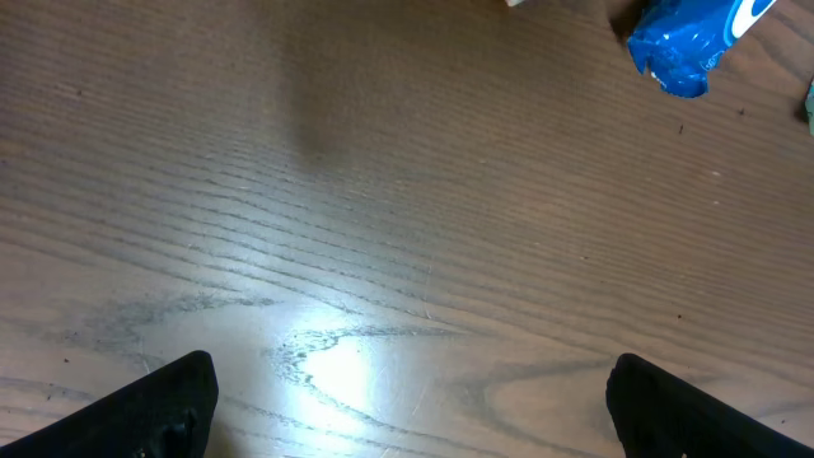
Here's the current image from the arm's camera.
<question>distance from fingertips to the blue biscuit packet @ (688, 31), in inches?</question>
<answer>Approx. 7.7 inches</answer>
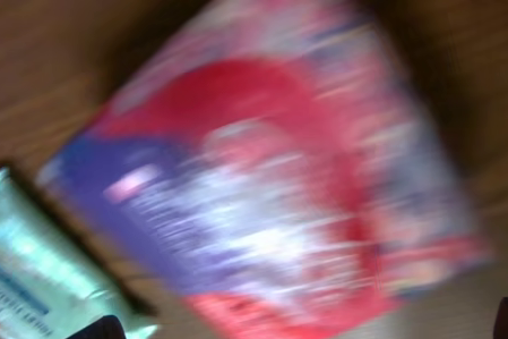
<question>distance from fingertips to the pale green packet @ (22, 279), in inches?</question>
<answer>Approx. 7.5 inches</answer>
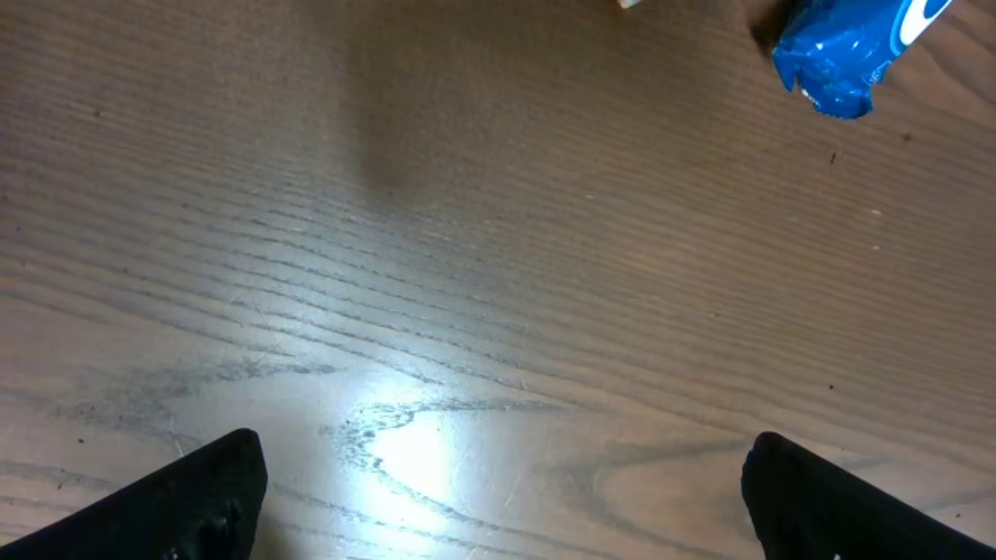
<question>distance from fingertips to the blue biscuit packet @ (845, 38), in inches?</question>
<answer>Approx. 7.8 inches</answer>
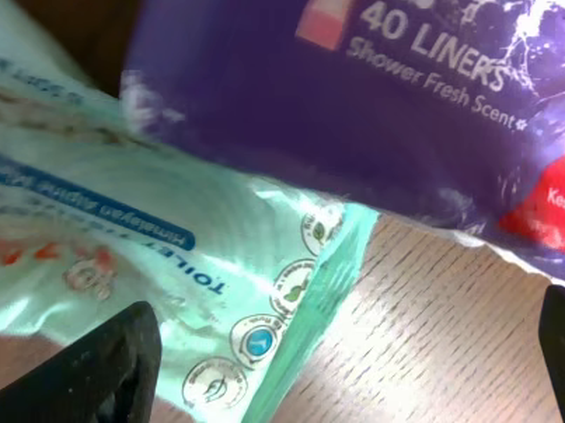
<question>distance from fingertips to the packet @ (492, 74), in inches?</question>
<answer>Approx. 2.4 inches</answer>
